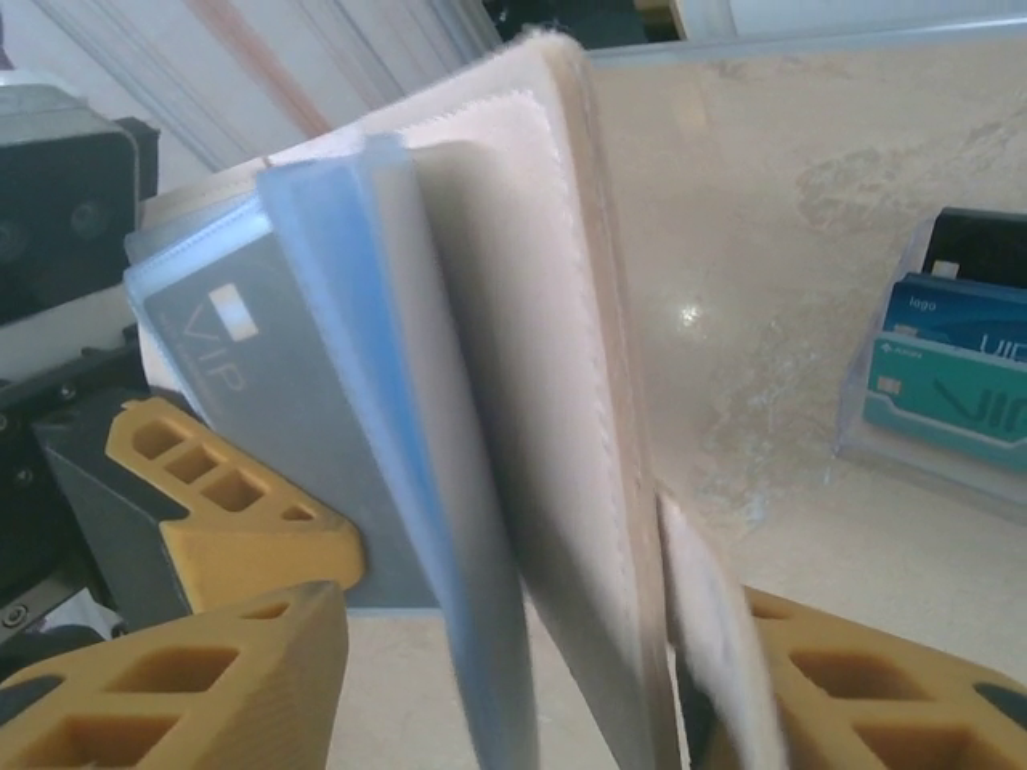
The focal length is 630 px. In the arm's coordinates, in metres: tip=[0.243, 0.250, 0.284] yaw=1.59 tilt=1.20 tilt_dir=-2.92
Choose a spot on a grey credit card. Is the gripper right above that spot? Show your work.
Grey credit card: pixel (233, 328)
Where the gripper would land: below the image
Offset right in the image ≈ -0.047 m
Offset up in the image ≈ 0.053 m
Image right, in the arm's axes = (cos(yaw), sin(yaw)) = (cos(1.59), sin(1.59)) = (-0.019, 1.000)
Image up, in the arm's axes = (-sin(yaw), cos(yaw)) = (-1.000, -0.019)
Move = offset right × image right + offset up × image up = -0.047 × (-0.019, 1.000) + 0.053 × (-1.000, -0.019) = (-0.052, -0.048) m
Target = tip + move = (0.243, 0.250) + (-0.052, -0.048) = (0.191, 0.202) m
Length of the move = √((-0.052)² + (-0.048)²) = 0.071 m
Lined up (within 0.02 m)? 0.071 ≥ 0.02, so no
